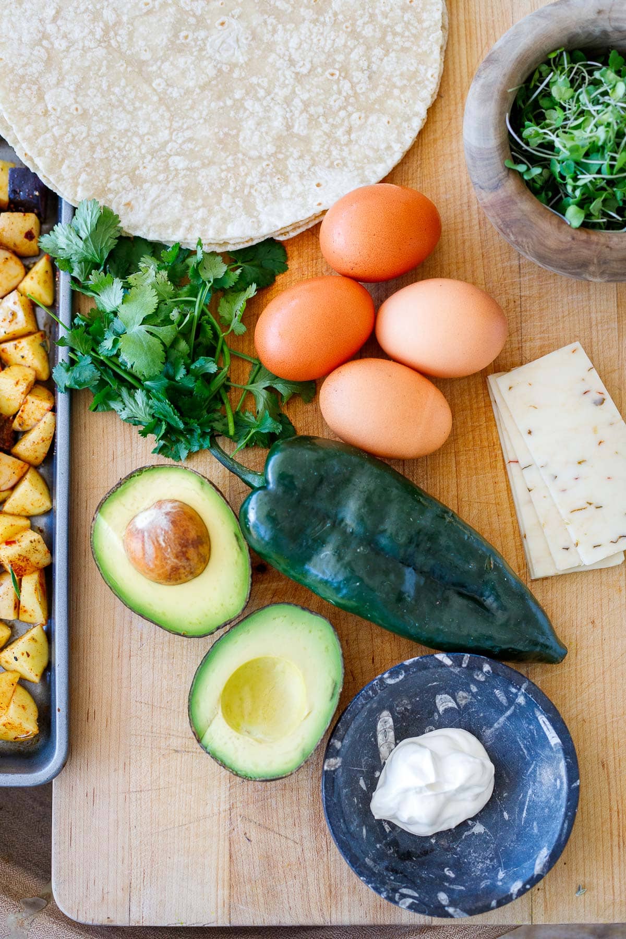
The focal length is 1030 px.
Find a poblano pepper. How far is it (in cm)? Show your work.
Position in the image: (388, 552)
Edges: (211, 448), (563, 657)
Apparent size = √((563 - 211)² + (657 - 448)²) = 409 px
Real size ≈ 17.0 cm
Distance = focal length × real size / apparent size = 1030 × 17.0 / 409 = 42.8 cm
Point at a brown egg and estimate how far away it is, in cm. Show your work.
Position in the image: (385, 408)
Edges: (322, 387), (449, 431)
Apparent size = √((449 - 322)² + (431 - 387)²) = 134 px
Real size ≈ 5.6 cm
Distance = focal length × real size / apparent size = 1030 × 5.6 / 134 = 43.0 cm
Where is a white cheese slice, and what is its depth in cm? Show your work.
Position in the image: (538, 489)
Edges: (489, 376), (569, 566)
Apparent size = √((569 - 489)² + (566 - 376)²) = 206 px
Real size ≈ 9.0 cm
Distance = focal length × real size / apparent size = 1030 × 9.0 / 206 = 45.0 cm
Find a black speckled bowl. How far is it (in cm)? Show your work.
Position in the image: (481, 839)
Edges: (455, 652), (455, 915)
Apparent size = 915 - 652 = 263 px
Real size ≈ 10.9 cm
Distance = focal length × real size / apparent size = 1030 × 10.9 / 263 = 42.7 cm
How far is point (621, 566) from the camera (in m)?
0.46
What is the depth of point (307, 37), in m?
0.44
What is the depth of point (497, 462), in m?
0.46
